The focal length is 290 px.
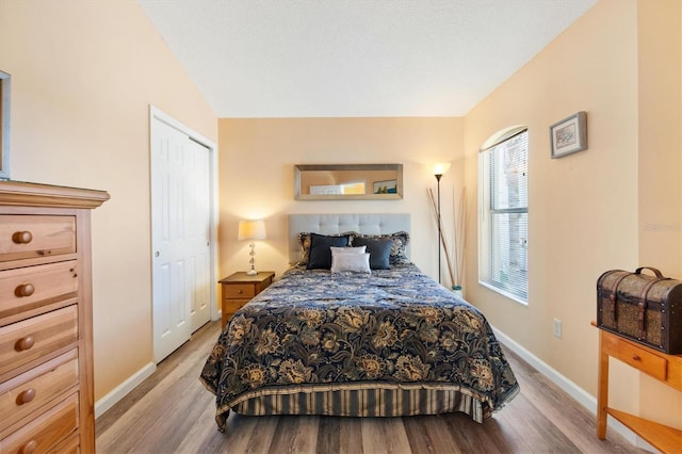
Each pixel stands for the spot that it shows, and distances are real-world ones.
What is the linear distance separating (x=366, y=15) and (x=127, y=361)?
3241 millimetres

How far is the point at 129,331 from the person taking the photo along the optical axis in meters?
2.19

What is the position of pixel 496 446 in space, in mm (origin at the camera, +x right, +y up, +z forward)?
(834, -1178, 1576)

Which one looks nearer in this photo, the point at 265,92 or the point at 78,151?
the point at 78,151

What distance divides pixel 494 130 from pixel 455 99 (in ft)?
2.08

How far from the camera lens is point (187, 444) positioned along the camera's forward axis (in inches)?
63.3

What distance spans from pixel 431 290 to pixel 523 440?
0.96m

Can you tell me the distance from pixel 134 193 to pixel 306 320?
171 centimetres

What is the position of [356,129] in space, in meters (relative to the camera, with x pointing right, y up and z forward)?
(0.20, 1.27, 3.80)

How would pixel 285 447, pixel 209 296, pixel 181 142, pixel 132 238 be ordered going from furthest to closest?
1. pixel 209 296
2. pixel 181 142
3. pixel 132 238
4. pixel 285 447

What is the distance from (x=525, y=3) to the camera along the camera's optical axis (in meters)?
2.08

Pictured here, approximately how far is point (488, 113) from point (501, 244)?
1428 millimetres

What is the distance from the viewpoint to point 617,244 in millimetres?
1729

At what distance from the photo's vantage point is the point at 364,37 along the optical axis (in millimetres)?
2588

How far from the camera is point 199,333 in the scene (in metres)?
3.28

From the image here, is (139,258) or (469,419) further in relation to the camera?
(139,258)

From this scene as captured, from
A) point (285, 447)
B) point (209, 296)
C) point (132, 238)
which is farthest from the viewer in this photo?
point (209, 296)

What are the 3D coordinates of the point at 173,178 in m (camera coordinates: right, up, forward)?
(-1.64, 0.47, 2.86)

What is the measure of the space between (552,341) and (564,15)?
2354mm

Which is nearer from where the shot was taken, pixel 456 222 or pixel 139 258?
pixel 139 258

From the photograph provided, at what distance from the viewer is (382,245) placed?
321 cm

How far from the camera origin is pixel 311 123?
12.5ft

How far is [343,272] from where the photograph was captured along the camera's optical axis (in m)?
2.93
